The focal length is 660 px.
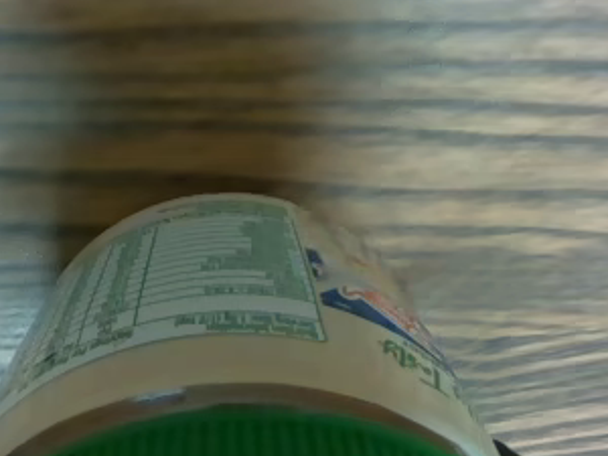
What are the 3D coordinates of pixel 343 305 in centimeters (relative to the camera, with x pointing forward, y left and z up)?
(8.4, -0.5, -1.0)

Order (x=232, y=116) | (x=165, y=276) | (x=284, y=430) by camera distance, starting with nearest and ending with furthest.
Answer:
(x=284, y=430), (x=165, y=276), (x=232, y=116)

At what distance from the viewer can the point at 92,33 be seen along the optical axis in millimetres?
100

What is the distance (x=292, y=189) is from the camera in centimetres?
11.3

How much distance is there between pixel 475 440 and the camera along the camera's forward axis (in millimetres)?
74

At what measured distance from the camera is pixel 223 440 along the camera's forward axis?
60 millimetres

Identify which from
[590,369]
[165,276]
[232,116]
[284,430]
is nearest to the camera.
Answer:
[284,430]

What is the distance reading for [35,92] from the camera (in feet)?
0.334

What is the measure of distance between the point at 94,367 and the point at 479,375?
0.282ft

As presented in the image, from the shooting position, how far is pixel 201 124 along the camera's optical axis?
0.107 meters

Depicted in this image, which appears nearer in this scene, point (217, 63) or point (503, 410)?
point (217, 63)

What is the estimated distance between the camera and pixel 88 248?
0.109 meters

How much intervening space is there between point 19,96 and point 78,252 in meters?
0.028

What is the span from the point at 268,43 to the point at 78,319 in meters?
0.052

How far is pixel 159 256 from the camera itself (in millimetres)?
90

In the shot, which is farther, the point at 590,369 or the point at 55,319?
the point at 590,369

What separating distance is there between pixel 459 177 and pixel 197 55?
49 mm

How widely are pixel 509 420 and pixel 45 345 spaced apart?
97 millimetres

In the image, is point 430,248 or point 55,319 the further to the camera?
point 430,248

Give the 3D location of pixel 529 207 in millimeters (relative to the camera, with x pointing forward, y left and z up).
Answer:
(121, -40, 4)

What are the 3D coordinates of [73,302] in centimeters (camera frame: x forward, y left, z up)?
(8.6, 3.1, -1.0)

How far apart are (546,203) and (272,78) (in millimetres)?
54

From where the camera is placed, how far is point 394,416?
0.222 feet
